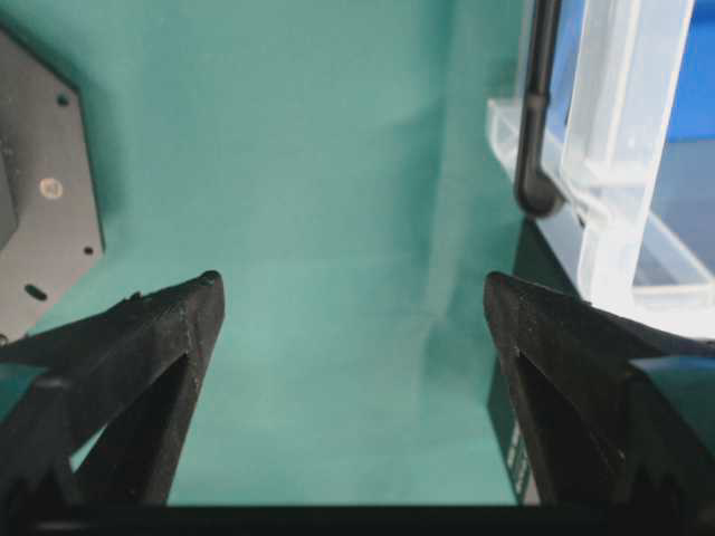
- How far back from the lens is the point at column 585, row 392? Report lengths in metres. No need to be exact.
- 0.10 m
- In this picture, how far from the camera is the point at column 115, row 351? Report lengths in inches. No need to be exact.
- 4 in
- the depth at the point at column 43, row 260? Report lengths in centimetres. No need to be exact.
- 38 cm
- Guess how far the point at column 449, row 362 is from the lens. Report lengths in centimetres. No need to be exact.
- 45 cm
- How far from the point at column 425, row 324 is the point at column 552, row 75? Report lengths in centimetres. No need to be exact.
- 20 cm
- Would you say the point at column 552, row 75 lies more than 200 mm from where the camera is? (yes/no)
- yes
